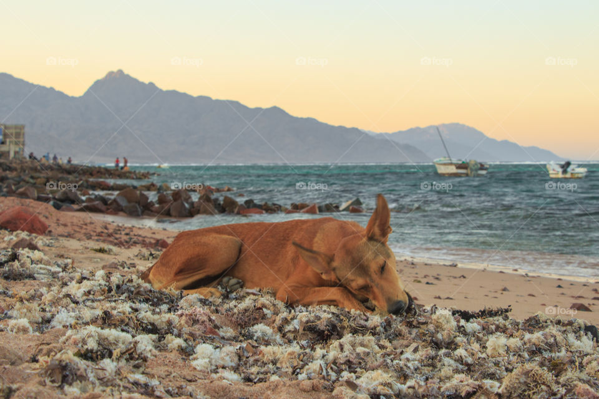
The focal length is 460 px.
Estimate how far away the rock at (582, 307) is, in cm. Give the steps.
Endpoints: (569, 307), (591, 309)
Physical size ≈ 30.4 cm
Size in the image = sqrt((591 - 569)^2 + (309 - 307)^2) = 22 px
Distance = focal length * physical size / size in the image = 460 * 30.4 / 22 = 635.6 cm
